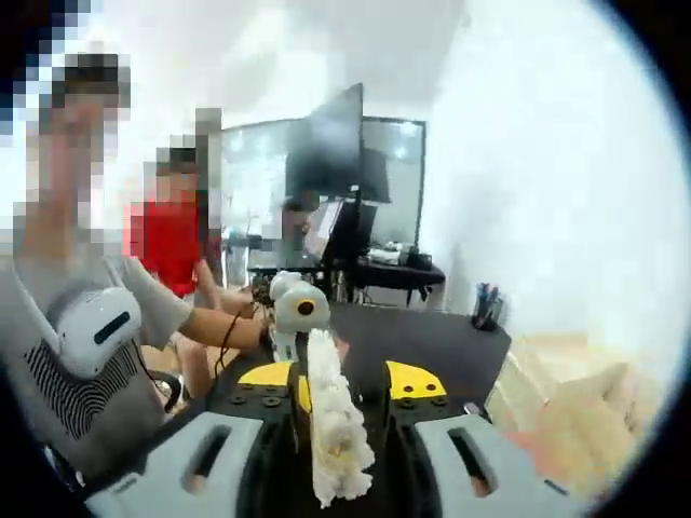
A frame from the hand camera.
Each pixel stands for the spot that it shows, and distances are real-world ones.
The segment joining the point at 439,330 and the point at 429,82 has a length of 89.6 inches.
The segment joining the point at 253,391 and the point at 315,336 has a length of 5.5 inches.
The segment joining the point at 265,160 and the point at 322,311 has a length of 110.2 inches.
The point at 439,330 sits 23.4 inches from the camera.
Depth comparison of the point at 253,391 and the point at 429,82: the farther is the point at 429,82.
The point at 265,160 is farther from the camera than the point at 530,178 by 82.7 inches.
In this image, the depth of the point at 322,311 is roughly 12.0 inches.
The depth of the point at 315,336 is 8.2 inches.
